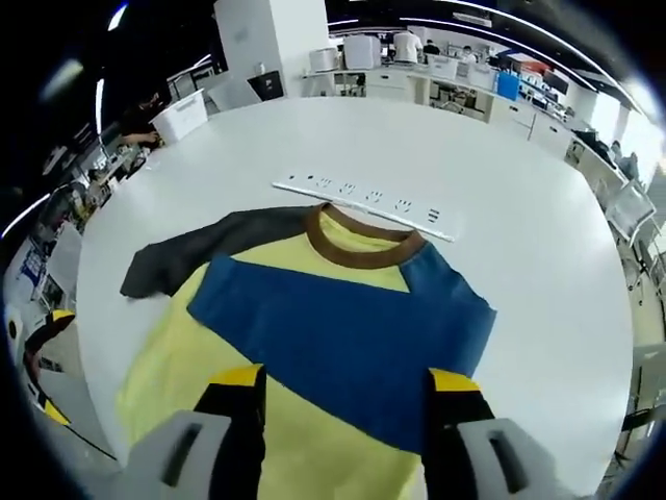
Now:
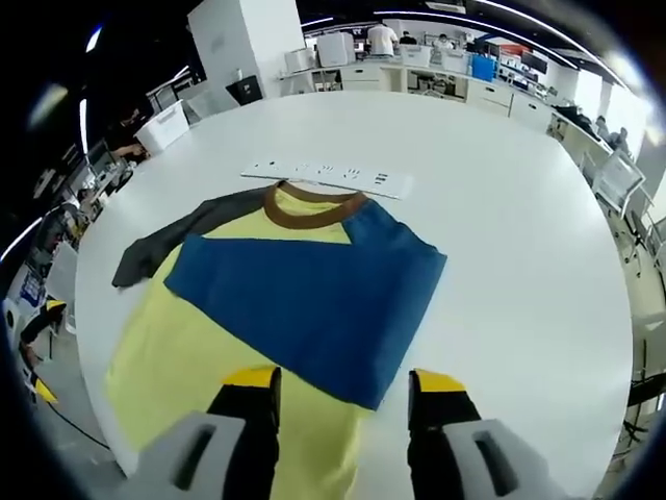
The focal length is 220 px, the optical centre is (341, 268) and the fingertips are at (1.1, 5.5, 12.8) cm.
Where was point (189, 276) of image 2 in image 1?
[218, 305]
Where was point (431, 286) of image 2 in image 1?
[482, 344]
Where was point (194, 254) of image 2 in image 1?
[223, 279]
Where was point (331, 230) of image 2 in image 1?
[386, 274]
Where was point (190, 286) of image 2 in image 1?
[219, 317]
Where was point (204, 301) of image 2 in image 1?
[236, 336]
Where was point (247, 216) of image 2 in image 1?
[286, 240]
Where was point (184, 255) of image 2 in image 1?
[211, 279]
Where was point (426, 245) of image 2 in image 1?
[479, 298]
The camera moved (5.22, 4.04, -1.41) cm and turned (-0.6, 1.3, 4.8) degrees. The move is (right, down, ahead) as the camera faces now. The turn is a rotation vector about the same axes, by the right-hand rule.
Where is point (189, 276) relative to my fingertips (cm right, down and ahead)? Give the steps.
Match in image 1: (218, 305)
Lens distortion: too large to triangulate
Depth ≈ 22.5 cm
Right of the camera ≈ -18.8 cm
Down from the camera ≈ 1.0 cm
Offset = (right, down, depth) − fingertips = (-18.8, 1.0, 22.5) − (1.1, 5.5, 12.8) = (-19.9, -4.5, 9.7) cm
Between the fingers? no
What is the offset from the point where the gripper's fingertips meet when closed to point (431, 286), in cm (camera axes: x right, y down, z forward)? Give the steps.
Match in image 1: (482, 344)
Lens distortion: too large to triangulate
Depth ≈ 18.1 cm
Right of the camera ≈ 7.9 cm
Down from the camera ≈ 1.7 cm
Offset = (right, down, depth) − fingertips = (7.9, 1.7, 18.1) − (1.1, 5.5, 12.8) = (6.8, -3.8, 5.3) cm
Between the fingers? no
